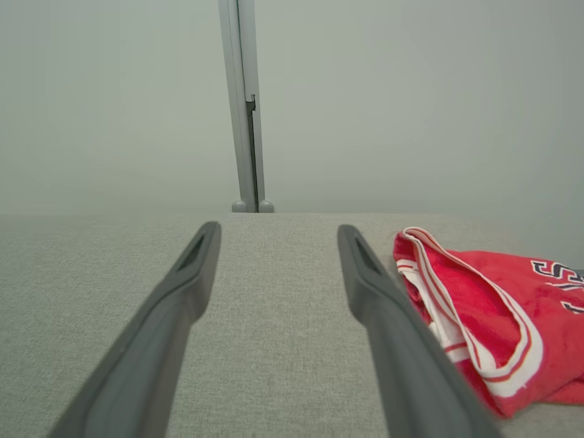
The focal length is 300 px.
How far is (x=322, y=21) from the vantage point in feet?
1.808

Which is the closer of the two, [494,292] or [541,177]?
[494,292]

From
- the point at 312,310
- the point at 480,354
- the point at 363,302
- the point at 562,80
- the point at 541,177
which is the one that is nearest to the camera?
the point at 363,302

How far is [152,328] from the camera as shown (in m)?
0.065

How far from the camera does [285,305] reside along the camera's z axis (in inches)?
11.13

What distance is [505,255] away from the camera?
0.322 m

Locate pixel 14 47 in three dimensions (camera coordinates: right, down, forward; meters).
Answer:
(-0.613, -0.380, 0.600)

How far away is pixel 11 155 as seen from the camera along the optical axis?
0.729 m

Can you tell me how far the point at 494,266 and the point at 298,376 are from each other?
22.6cm

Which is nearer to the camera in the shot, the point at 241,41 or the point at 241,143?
the point at 241,41

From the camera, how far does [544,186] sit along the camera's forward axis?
26.86 inches

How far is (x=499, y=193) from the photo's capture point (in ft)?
2.289

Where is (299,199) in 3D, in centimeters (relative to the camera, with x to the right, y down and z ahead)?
(1.8, -5.0, 74.4)

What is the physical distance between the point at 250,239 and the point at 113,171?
55.5 cm

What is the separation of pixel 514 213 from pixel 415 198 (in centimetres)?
24.4

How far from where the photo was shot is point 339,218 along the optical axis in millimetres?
449

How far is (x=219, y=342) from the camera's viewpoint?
0.815 ft

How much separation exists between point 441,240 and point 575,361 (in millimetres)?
191

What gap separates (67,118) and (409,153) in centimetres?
80.4

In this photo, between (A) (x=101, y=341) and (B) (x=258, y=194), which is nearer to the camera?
(A) (x=101, y=341)

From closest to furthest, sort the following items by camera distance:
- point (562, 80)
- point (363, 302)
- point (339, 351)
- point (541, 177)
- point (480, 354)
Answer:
1. point (363, 302)
2. point (480, 354)
3. point (339, 351)
4. point (562, 80)
5. point (541, 177)

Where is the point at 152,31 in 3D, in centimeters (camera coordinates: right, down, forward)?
(-28.2, -38.0, 57.6)

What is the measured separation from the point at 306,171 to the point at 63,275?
514 millimetres
